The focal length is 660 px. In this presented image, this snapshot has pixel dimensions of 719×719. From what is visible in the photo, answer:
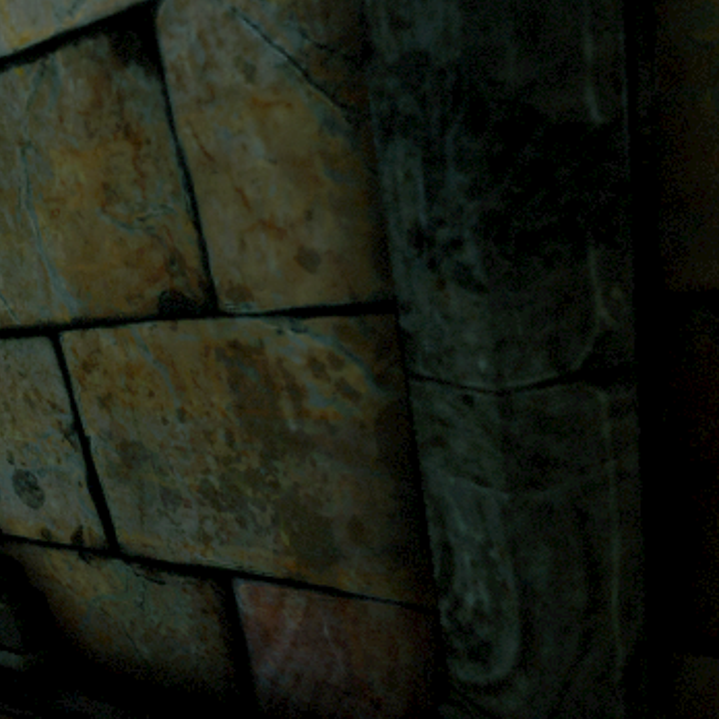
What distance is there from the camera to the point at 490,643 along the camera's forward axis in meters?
0.63

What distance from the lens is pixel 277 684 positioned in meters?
0.99

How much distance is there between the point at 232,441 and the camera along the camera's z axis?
0.87 metres

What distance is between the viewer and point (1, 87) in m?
0.85

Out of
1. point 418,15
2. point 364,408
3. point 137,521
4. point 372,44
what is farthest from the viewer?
point 137,521

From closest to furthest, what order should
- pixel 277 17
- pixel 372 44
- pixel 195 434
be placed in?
pixel 372 44 < pixel 277 17 < pixel 195 434

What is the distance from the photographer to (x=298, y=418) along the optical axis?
0.82m

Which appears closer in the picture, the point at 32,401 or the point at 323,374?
the point at 323,374

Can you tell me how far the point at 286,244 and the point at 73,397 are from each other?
0.46m

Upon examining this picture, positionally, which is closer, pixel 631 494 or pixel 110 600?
pixel 631 494

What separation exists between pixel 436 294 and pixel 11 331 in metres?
0.75

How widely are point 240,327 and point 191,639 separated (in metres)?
0.56

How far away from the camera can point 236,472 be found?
0.89 m

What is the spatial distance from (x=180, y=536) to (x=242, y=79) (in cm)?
64

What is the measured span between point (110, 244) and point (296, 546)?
0.47m

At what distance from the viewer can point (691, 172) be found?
58 centimetres

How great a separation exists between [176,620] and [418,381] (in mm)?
693

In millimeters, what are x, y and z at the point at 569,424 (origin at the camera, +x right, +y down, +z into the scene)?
(164, 53, 541)

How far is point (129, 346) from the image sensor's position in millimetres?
897

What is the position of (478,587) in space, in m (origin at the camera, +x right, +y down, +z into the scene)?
(0.11, 0.21, 0.62)

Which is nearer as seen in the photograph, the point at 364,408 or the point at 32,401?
the point at 364,408

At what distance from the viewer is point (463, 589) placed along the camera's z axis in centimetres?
64

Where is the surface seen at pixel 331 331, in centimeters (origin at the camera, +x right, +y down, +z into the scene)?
(-4, -3, 76)
